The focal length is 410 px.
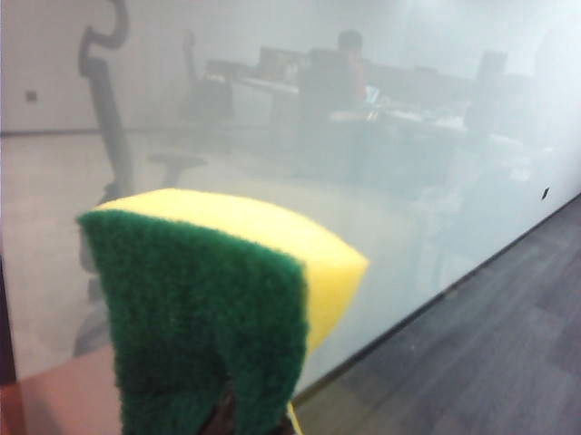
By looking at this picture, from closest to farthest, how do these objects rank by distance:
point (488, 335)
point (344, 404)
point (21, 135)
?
point (21, 135) → point (344, 404) → point (488, 335)

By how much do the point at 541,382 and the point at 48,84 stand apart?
77.26 inches

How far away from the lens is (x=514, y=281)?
2542 mm

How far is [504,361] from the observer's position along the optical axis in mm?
1793

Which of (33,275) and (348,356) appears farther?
(348,356)

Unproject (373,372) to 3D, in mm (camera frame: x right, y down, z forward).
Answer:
(300, 604, 1594)

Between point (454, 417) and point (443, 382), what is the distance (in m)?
0.169

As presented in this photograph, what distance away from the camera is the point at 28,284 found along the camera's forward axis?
541 millimetres

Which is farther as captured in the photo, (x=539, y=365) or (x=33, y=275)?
(x=539, y=365)

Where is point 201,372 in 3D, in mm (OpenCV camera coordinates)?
(-21, 35, 94)

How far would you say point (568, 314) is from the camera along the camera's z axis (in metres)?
2.266

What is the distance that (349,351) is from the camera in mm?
1533

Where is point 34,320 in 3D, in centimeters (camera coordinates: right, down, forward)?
(-35.6, 14.2, 56.3)

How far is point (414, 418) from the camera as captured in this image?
1.417 m

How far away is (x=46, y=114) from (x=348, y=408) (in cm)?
129.0

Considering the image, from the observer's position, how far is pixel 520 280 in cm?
256.8

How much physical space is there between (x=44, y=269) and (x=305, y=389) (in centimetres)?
111.7

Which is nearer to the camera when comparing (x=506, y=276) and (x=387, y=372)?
(x=387, y=372)

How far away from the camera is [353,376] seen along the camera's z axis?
1.554 m

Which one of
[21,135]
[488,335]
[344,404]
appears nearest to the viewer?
[21,135]

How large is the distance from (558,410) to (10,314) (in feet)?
5.941

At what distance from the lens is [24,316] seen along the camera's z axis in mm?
550

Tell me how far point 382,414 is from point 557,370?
92.0cm
